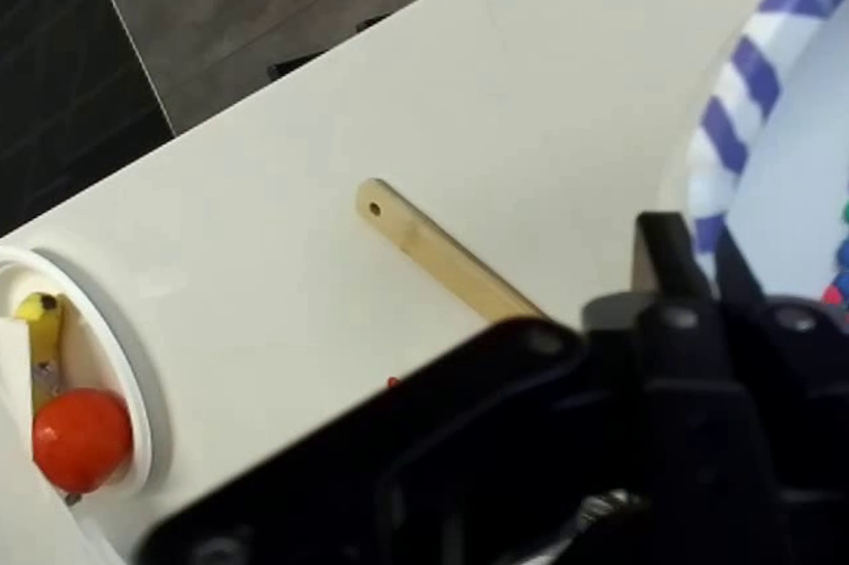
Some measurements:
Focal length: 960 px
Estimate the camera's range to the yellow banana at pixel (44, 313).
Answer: 740 mm
